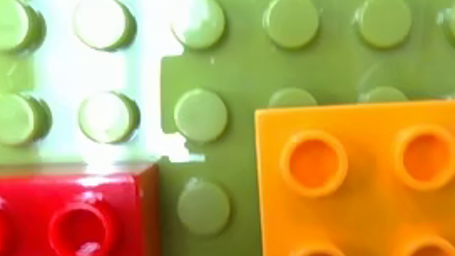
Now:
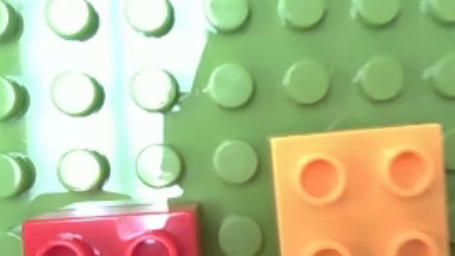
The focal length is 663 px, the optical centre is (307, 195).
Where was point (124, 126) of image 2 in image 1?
[65, 67]
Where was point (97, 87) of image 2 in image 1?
[34, 17]
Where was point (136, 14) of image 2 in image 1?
out of view
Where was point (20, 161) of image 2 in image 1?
out of view
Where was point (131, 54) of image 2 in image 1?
out of view
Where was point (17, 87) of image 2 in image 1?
out of view
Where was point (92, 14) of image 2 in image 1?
out of view
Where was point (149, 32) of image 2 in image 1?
out of view
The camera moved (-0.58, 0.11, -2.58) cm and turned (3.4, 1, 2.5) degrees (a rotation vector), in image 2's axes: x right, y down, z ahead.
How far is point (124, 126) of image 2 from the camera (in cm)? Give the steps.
Same point in image 1: (65, 67)
Lens distortion: small
With the camera's turn undone = (65, 67) rotated by (-3.4, -1, -2.5) degrees = (50, 118)
Parallax in x = 50 - 124 = -74 px
Pixels from centre = 50 - 307 = -257 px
Depth = (focal length · move right - pixels from centre · move ahead) / parallax = (663 · (-0.58) - (-257) · (-2.58)) / (-74) = (-384.54 - 663.06) / (-74) = -1047.6 / (-74) = 14.2 cm
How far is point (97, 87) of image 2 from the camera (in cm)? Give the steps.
Same point in image 1: (34, 17)
Lens distortion: small
With the camera's turn undone = (34, 17) rotated by (-3.4, -1, -2.5) degrees = (18, 70)
Parallax in x = 18 - 97 = -79 px
Pixels from centre = 18 - 307 = -289 px
Depth = (focal length · move right - pixels from centre · move ahead) / parallax = (663 · (-0.58) - (-289) · (-2.58)) / (-79) = (-384.54 - 745.62) / (-79) = -1130.16 / (-79) = 14.3 cm
